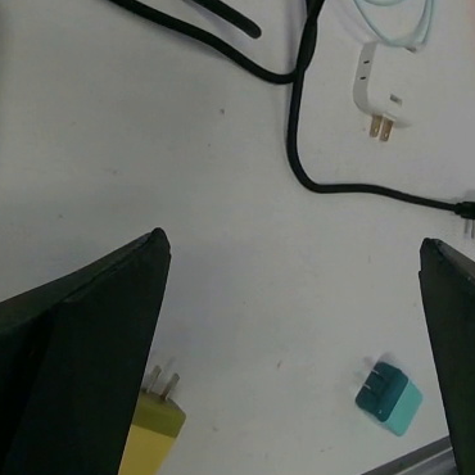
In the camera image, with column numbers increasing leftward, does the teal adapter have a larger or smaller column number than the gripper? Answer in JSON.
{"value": "smaller"}
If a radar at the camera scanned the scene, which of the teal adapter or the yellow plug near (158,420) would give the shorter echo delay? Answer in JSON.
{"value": "the yellow plug"}
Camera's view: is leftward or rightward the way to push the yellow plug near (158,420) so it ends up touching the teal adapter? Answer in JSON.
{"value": "rightward"}
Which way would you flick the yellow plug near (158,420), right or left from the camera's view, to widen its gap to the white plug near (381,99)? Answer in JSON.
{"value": "left"}
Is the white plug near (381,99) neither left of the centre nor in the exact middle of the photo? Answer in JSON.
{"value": "yes"}
